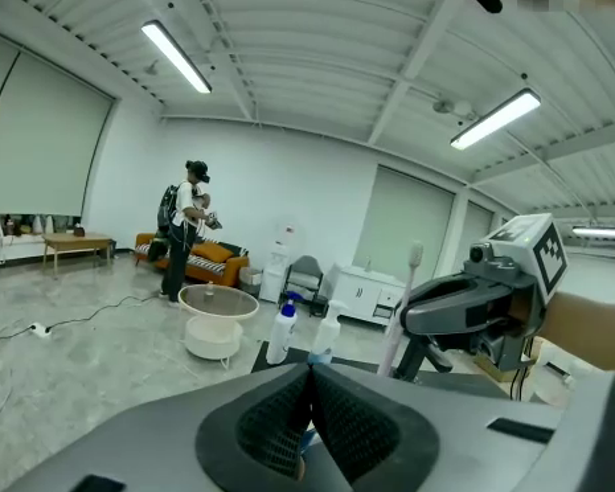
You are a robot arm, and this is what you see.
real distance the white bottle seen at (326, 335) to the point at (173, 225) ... 7 feet
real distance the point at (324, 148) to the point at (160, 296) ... 11 feet
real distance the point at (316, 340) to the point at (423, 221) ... 12 feet
